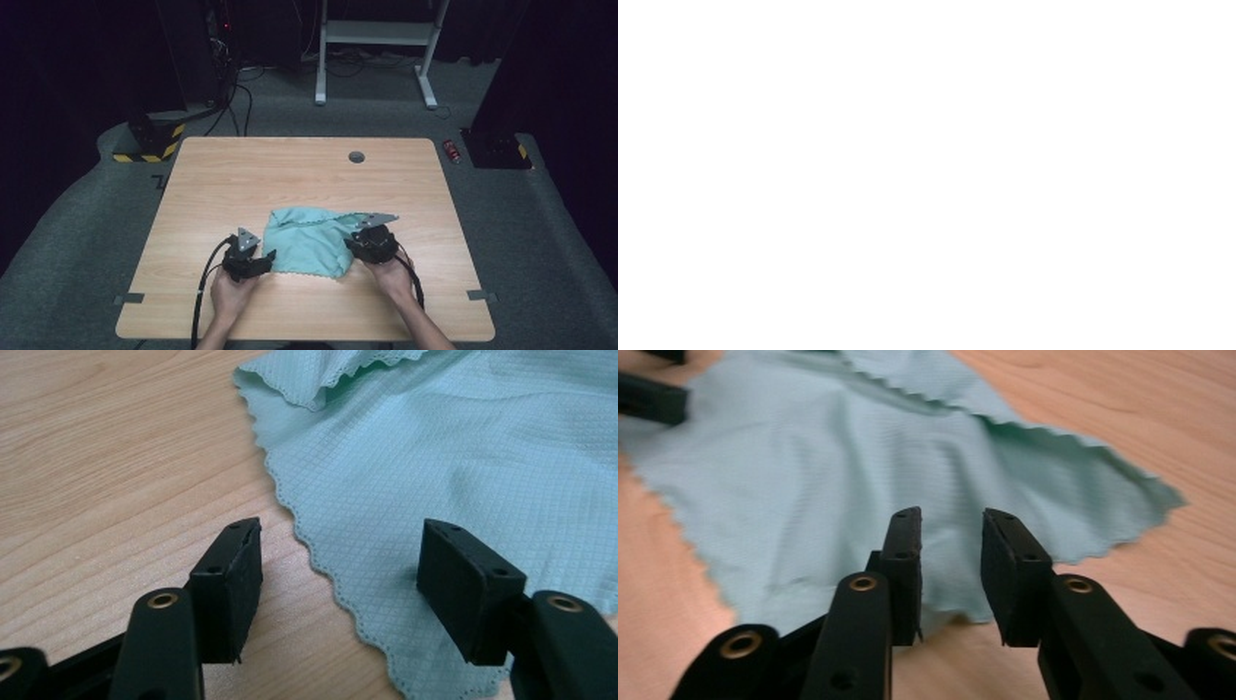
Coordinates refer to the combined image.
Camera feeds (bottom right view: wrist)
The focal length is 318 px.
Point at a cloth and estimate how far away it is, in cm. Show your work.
Pixel: (806, 472)
Edge pixels: (659, 492), (1178, 492)
Apparent span = 1178 - 659 = 519 px
Physical span ≈ 27.5 cm
Depth = focal length · physical span / apparent span = 318 · 27.5 / 519 = 16.8 cm
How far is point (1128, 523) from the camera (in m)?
0.155
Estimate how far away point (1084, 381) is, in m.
0.201
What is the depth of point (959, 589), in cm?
13.2
